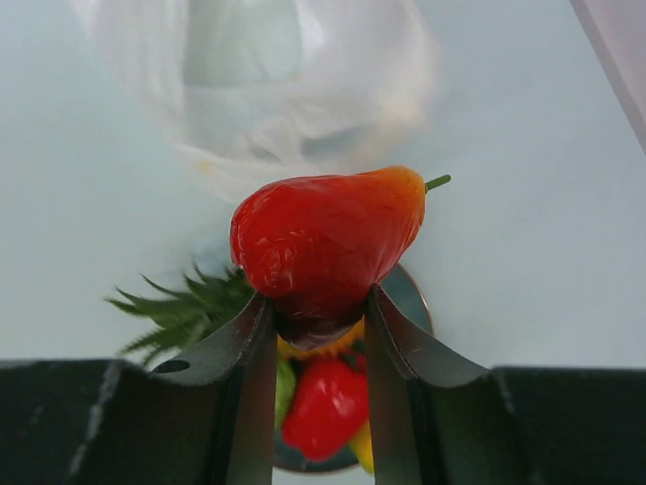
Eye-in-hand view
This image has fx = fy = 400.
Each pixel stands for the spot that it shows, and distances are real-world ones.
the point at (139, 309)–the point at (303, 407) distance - 5.7 inches.
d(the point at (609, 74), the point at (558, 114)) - 3.4 inches.
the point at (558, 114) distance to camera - 17.2 inches.
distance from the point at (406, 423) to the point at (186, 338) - 9.3 inches.
